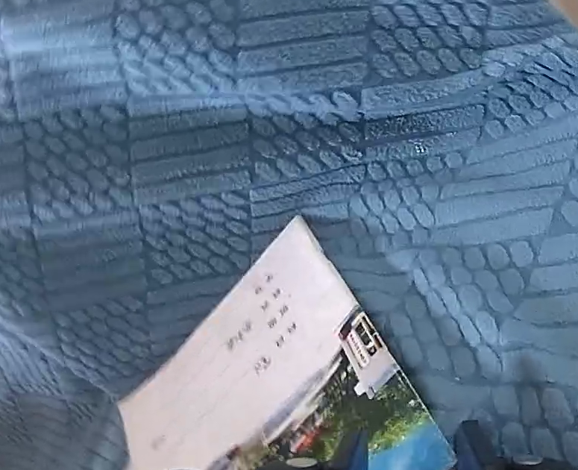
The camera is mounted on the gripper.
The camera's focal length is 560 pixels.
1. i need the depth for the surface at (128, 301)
About 30.2 cm.
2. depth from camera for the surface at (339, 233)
About 25.8 cm.
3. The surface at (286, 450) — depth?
About 20.0 cm.
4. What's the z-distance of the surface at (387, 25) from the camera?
About 22.8 cm.
